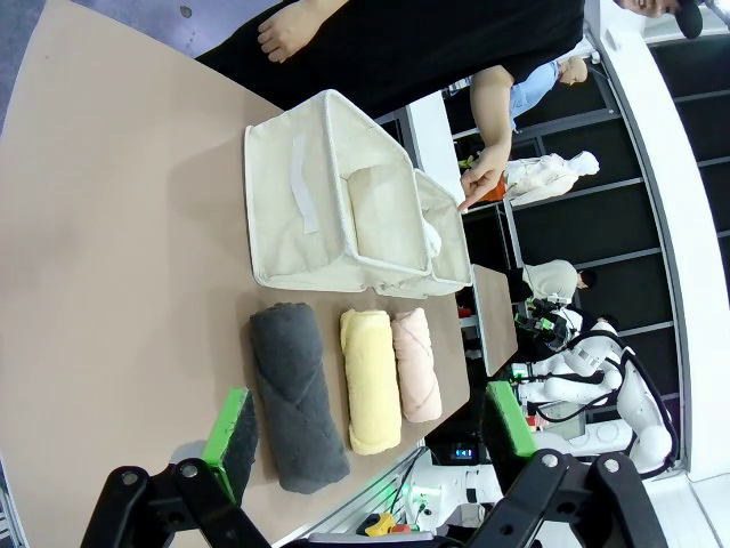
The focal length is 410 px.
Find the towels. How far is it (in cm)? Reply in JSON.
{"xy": [298, 394], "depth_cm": 42.0}
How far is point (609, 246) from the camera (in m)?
3.953
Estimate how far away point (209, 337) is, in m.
0.404
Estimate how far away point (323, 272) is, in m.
0.487
